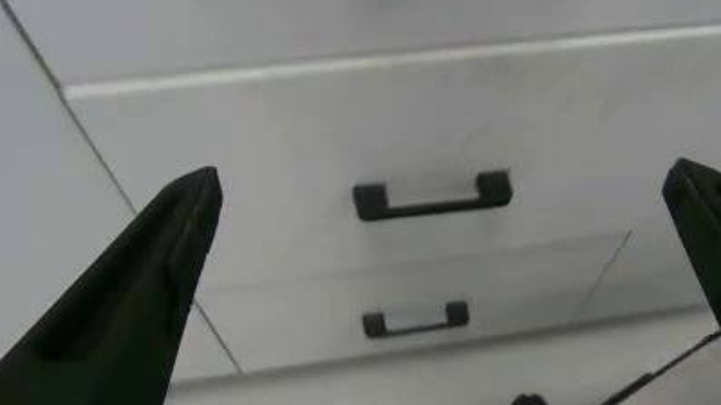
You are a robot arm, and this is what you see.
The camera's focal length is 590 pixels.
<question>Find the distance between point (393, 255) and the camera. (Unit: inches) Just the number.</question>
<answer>18.0</answer>
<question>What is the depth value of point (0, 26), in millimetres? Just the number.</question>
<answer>261</answer>
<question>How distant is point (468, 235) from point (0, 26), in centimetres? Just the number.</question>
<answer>31.8</answer>
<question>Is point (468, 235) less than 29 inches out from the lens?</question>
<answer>Yes</answer>
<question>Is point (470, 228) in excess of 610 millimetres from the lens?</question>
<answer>No</answer>
